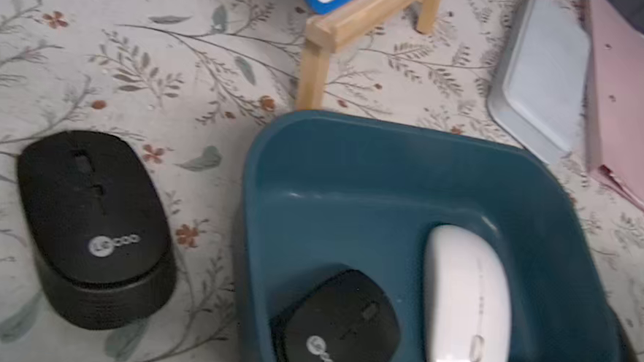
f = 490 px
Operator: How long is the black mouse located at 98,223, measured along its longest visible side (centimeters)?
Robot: 9.6 cm
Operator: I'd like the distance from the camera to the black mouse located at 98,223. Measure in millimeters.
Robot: 224 mm
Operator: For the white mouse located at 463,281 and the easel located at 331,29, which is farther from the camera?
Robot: the white mouse
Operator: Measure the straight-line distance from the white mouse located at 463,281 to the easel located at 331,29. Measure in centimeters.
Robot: 16.3 cm
